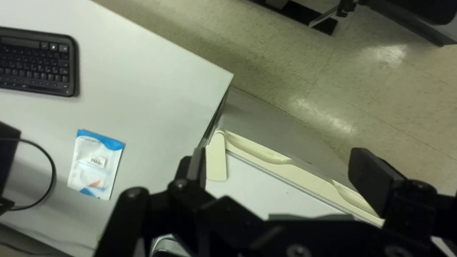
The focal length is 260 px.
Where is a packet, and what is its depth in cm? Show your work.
Location: (96, 164)
Edge pixels: (72, 159), (117, 171)
Size in pixels = √((117 − 72)² + (171 − 159)²) = 47 px
True size ≈ 14.5 cm
Depth = focal length × true size ÷ size in pixels = 260 × 14.5 ÷ 47 = 80.2 cm
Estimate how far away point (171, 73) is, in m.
0.730
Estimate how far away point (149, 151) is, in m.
0.793
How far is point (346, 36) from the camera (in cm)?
142.4
